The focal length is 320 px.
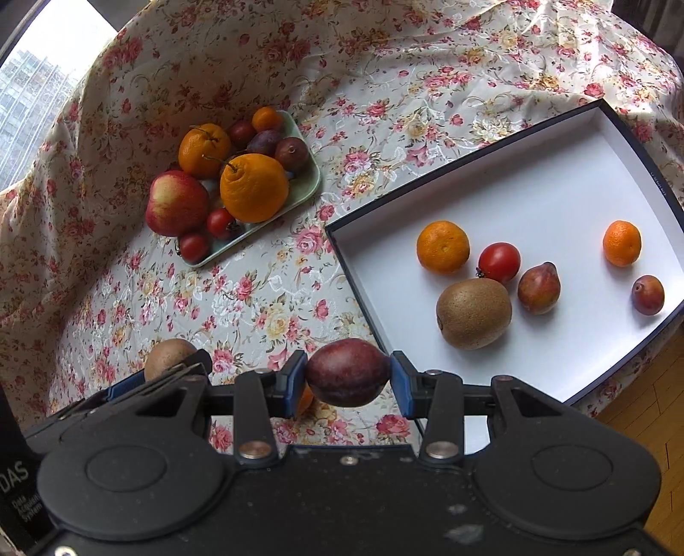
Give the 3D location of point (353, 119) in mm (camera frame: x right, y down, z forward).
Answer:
(3, -184, 331)

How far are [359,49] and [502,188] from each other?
261mm

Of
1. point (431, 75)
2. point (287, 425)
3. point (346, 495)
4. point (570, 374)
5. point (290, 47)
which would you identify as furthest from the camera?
point (431, 75)

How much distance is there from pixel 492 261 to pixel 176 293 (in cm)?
33.5

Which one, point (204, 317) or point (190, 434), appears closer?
point (190, 434)

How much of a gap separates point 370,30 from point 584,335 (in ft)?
1.409

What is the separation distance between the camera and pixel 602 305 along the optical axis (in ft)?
0.726

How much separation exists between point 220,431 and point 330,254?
0.215 meters

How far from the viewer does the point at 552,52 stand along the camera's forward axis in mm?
267

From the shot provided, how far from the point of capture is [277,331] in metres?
0.294

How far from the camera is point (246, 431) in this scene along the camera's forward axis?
0.061 metres

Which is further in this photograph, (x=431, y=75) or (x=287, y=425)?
(x=431, y=75)

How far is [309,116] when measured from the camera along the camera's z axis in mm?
350

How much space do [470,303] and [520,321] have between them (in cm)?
6.6

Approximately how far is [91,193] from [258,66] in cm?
27.1

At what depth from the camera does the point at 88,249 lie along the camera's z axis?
1.227ft

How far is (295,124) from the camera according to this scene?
0.337 meters

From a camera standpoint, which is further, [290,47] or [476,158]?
[290,47]

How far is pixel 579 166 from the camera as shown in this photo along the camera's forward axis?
249mm

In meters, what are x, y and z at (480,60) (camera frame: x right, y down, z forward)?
(0.158, -0.269, 0.298)

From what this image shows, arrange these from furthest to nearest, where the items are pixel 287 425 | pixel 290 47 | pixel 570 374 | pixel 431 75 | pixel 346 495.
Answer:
pixel 431 75
pixel 290 47
pixel 287 425
pixel 570 374
pixel 346 495

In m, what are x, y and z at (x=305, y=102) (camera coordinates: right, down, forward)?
(-0.056, -0.214, 0.340)

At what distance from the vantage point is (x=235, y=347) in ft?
0.988
